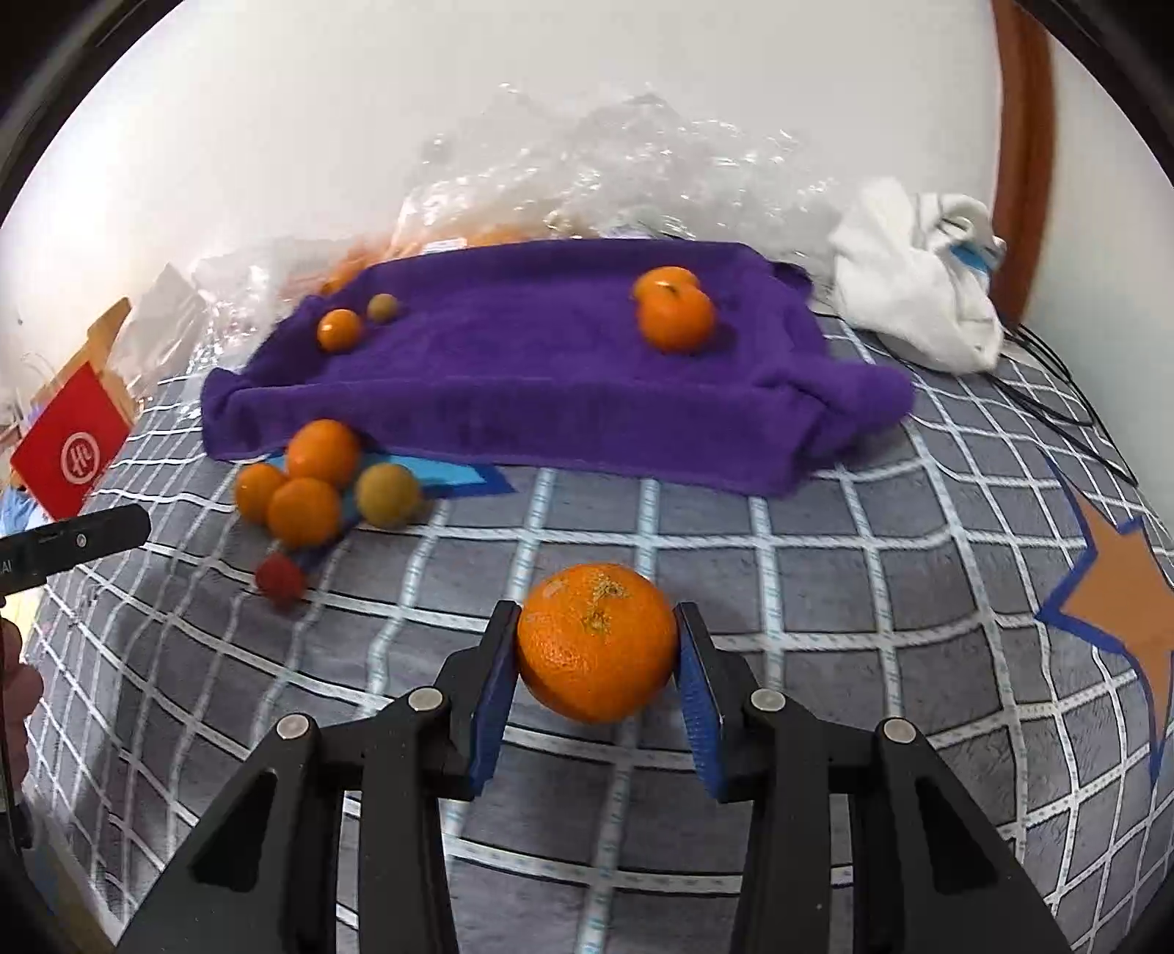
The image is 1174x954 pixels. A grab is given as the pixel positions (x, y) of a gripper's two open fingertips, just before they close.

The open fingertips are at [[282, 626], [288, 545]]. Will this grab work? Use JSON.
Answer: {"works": false, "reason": "blocked"}

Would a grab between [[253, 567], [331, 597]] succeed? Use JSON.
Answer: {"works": true}

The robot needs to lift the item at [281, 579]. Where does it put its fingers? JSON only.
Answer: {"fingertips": [[250, 568], [331, 605]]}

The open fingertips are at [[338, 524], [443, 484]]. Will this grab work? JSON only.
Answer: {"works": false, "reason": "blocked"}

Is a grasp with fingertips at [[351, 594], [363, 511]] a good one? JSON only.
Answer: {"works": false, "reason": "finger_hits_object"}

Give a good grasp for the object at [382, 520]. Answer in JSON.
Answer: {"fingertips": [[354, 550], [421, 464]]}

